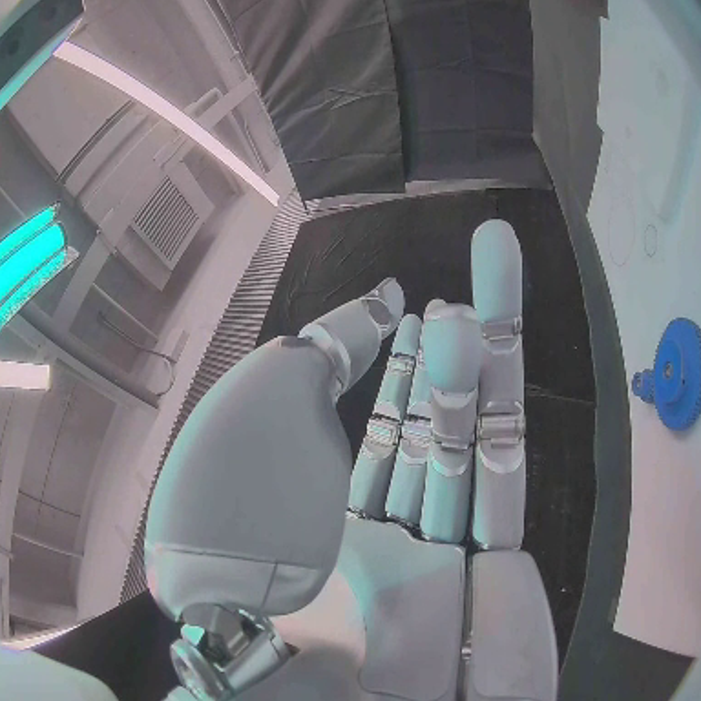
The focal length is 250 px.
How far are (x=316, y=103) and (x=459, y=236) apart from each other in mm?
768

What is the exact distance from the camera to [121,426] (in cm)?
107.9

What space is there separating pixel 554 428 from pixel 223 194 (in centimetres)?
232.2

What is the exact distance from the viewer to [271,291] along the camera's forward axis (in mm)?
1136

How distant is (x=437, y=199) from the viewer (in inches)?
40.99

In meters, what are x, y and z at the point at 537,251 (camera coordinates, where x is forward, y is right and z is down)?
(0.767, 0.707, -0.311)

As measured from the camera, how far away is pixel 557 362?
618mm

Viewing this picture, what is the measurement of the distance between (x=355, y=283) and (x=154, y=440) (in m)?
1.132

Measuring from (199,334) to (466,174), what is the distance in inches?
58.48

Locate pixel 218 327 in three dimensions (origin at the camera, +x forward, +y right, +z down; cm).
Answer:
(116.7, -68.1, -10.4)

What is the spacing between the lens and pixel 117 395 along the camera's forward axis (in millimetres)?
964

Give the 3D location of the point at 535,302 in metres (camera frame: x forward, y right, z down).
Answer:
(0.710, 0.630, -0.141)

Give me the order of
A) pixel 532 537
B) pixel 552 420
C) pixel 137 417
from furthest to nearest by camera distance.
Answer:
pixel 137 417
pixel 552 420
pixel 532 537

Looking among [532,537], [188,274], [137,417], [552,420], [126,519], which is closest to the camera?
[532,537]

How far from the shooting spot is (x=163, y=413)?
1017 millimetres

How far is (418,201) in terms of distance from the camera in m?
1.076

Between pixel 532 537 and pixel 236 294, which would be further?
pixel 236 294

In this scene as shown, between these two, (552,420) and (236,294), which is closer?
(552,420)

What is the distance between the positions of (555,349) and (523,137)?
70.9 cm

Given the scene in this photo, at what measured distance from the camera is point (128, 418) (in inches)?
42.84

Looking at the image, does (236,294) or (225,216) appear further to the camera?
(225,216)

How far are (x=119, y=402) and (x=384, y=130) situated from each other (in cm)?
172.0

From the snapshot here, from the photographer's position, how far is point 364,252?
1.033m
